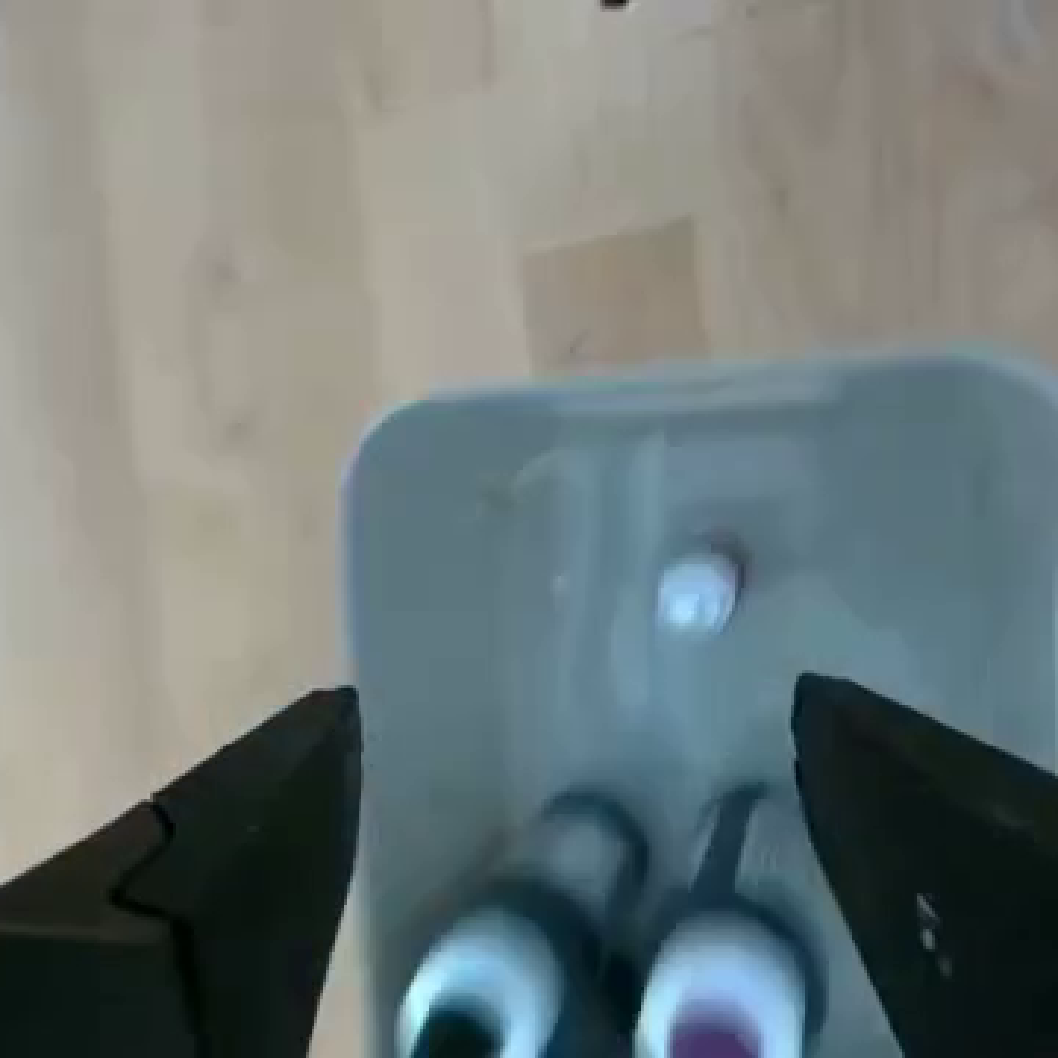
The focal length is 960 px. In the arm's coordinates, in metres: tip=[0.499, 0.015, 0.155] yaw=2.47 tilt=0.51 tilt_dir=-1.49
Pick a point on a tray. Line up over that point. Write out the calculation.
Tray: pixel (415, 589)
Spot straight below the gripper: (727, 623)
Gap right in the image ≈ -0.066 m
Gap up in the image ≈ 0.010 m
Image right, in the arm's axes = (cos(yaw), sin(yaw)) = (cos(2.47), sin(2.47)) = (-0.783, 0.622)
Image up, in the arm's axes = (-sin(yaw), cos(yaw)) = (-0.622, -0.783)
Move = gap right × image right + gap up × image up = -0.066 × (-0.783, 0.622) + 0.010 × (-0.622, -0.783) = (0.045, -0.049) m
Goal = tip + move = (0.499, 0.015) + (0.045, -0.049) = (0.544, -0.034) m
Distance to move = √(0.045² + (-0.049)²) = 0.067 m
Lined up before moving (within 0.02 m)? 0.067 ≥ 0.02, so no
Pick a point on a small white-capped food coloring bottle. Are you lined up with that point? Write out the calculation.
Small white-capped food coloring bottle: pixel (700, 598)
Spot straight below the gripper: (727, 623)
Gap right in the image ≈ -0.006 m
Gap up in the image ≈ 0.006 m
Image right, in the arm's axes = (cos(yaw), sin(yaw)) = (cos(2.47), sin(2.47)) = (-0.783, 0.622)
Image up, in the arm's axes = (-sin(yaw), cos(yaw)) = (-0.622, -0.783)
Move = gap right × image right + gap up × image up = -0.006 × (-0.783, 0.622) + 0.006 × (-0.622, -0.783) = (0.001, -0.008) m
Goal = tip + move = (0.499, 0.015) + (0.001, -0.008) = (0.500, 0.007) m
Distance to move = √(0.001² + (-0.008)²) = 0.008 m
Lined up (within 0.02 m)? 0.008 < 0.02, so yes
